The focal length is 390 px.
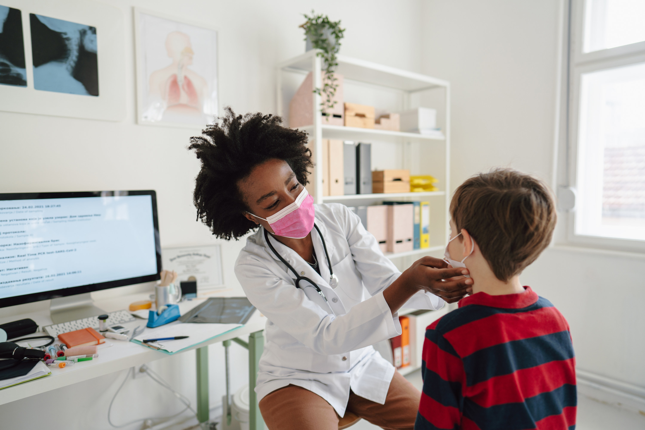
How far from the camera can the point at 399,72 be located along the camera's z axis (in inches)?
98.7

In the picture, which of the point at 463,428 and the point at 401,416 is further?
the point at 401,416

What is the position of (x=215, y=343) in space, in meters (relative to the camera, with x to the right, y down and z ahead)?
(-0.59, 0.72, 2.17)

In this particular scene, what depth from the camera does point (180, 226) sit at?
80.0 inches

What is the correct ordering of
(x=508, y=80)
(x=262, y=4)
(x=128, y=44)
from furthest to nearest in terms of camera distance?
(x=508, y=80), (x=262, y=4), (x=128, y=44)

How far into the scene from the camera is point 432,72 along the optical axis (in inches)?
124

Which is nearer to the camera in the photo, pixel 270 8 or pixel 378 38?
pixel 270 8

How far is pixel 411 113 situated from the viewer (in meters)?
2.73

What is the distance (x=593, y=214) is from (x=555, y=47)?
1.06 m

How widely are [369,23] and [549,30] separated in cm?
117

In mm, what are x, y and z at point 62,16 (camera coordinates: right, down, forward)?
(-1100, -840, 1645)

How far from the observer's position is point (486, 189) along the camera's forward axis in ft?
2.76

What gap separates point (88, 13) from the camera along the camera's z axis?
1.70m

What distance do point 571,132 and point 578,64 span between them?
0.40m

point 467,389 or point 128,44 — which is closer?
point 467,389

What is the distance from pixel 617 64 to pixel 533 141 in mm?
582

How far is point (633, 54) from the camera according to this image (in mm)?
2129

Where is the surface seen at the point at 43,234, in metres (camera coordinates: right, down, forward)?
(-1.00, 0.07, 1.39)

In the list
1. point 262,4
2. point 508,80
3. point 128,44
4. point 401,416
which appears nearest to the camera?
point 401,416

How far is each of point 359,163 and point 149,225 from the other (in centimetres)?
127

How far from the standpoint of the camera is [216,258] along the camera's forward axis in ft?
6.61

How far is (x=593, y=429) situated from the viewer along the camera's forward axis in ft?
6.61

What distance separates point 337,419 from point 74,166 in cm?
151
